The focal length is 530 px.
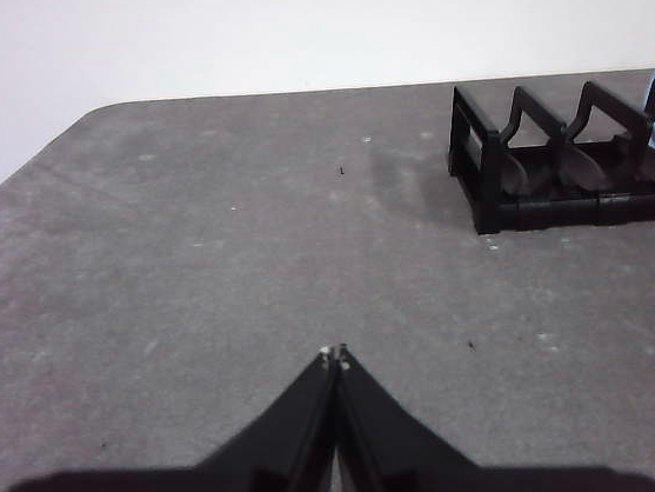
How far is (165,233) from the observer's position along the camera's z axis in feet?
1.438

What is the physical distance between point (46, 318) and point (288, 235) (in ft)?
0.579

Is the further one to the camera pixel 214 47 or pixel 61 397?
pixel 214 47

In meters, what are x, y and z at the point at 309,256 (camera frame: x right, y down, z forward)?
(-0.013, 0.007, 0.393)

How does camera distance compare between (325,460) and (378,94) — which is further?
(378,94)

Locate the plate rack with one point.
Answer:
(561, 164)

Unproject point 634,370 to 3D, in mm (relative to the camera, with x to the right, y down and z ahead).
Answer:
(161, 65, 278)

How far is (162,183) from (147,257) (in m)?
0.139

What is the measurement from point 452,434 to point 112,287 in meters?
0.251

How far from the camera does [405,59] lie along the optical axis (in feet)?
2.462

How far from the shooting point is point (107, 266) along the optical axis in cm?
40.1

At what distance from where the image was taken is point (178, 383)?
0.962ft

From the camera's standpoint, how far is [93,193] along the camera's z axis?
51.5cm

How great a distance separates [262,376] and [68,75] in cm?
64.0

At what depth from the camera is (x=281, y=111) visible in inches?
27.40

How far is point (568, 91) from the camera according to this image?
0.686m

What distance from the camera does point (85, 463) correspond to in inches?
9.98

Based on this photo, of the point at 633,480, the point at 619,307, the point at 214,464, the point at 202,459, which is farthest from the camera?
the point at 619,307
